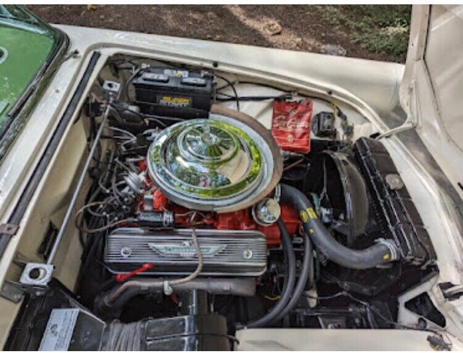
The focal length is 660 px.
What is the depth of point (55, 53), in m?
2.547
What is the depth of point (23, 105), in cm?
231.1
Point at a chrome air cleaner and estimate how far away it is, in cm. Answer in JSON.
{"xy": [212, 163], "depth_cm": 217.7}
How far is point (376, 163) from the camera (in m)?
2.395
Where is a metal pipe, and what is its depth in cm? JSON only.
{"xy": [76, 191], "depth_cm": 222.2}
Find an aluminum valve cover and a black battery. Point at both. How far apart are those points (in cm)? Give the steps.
Aluminum valve cover: at (184, 253), depth: about 214.4 cm
Black battery: at (175, 92), depth: about 262.7 cm
Offset in the image plane: about 59.1 cm
Depth offset = 262.7 - 214.4 = 48.3 cm
Total distance = sqrt(offset in the image plane^2 + depth offset^2) = sqrt(59.1^2 + 48.3^2) = 76.3 cm
